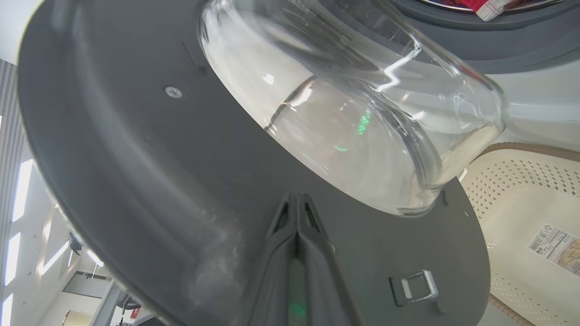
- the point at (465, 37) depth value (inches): 11.2
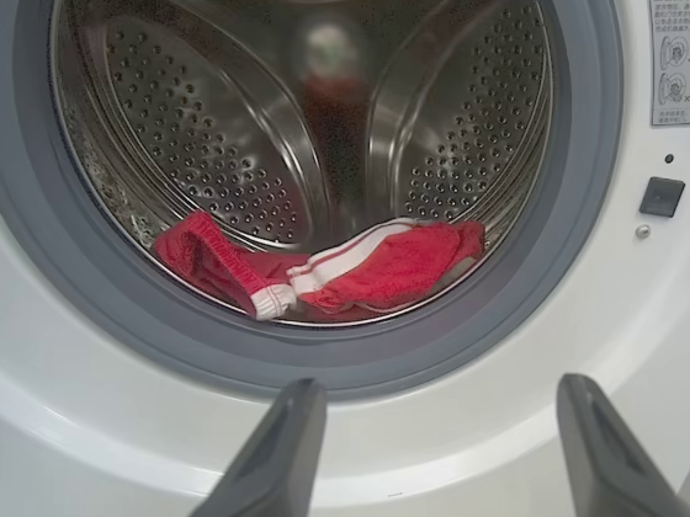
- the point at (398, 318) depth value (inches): 16.3
